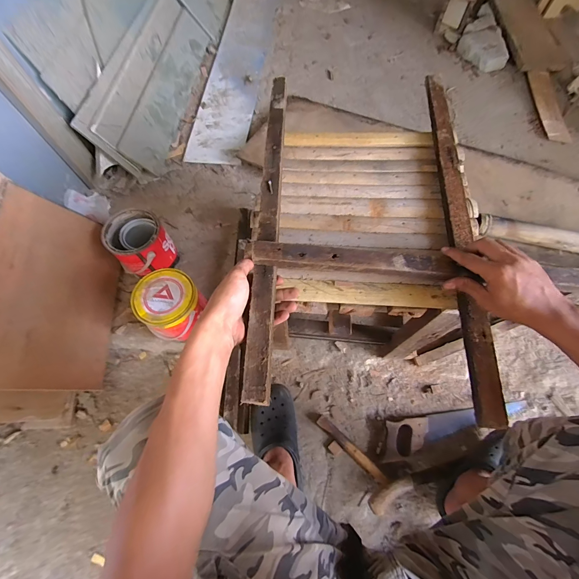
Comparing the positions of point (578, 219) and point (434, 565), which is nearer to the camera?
point (434, 565)

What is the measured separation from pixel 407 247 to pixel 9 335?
840 mm

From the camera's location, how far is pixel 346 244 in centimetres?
49.2

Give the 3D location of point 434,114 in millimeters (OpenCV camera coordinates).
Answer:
(280, -334, 562)

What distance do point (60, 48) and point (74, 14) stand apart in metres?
0.14

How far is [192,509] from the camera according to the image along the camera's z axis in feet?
0.90

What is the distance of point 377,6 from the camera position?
1499 mm

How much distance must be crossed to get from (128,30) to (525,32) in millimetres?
1585

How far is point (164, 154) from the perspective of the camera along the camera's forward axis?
1111 millimetres

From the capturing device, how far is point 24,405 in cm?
70.1

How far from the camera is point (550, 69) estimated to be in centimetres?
120.5

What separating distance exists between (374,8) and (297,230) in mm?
1696

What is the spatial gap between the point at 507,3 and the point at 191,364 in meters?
1.99

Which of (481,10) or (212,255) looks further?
(481,10)

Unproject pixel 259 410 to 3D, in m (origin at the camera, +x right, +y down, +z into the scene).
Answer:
(-0.073, 0.303, 0.730)

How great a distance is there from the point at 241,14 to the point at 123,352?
67.36 inches

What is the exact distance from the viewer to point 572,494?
325 mm

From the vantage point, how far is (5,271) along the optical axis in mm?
673

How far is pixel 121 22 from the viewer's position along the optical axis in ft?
3.58

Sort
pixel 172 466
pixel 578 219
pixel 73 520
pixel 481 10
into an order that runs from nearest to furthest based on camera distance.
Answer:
pixel 172 466 → pixel 73 520 → pixel 578 219 → pixel 481 10

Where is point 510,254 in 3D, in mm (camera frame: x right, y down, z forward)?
(284, -45, 367)

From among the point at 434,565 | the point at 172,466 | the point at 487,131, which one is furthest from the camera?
the point at 487,131
